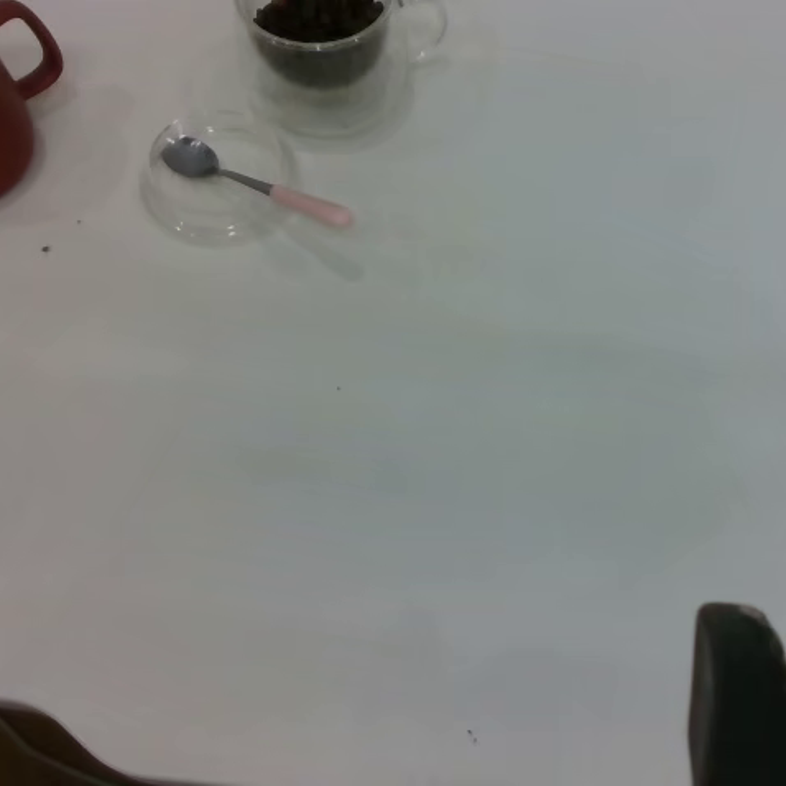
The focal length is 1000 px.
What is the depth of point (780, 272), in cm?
57.0
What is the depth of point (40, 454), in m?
0.492
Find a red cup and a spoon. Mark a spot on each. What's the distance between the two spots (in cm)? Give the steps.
Red cup: at (7, 135), depth ≈ 54.6 cm
Spoon: at (189, 157), depth ≈ 57.8 cm
Gap across the image ≈ 8.9 cm
Depth gap = 57.8 - 54.6 = 3.2 cm
Straight-line distance = √(gap across the image² + depth gap²) = √(8.9² + 3.2²) = 9.5 cm
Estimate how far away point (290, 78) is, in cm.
57.6
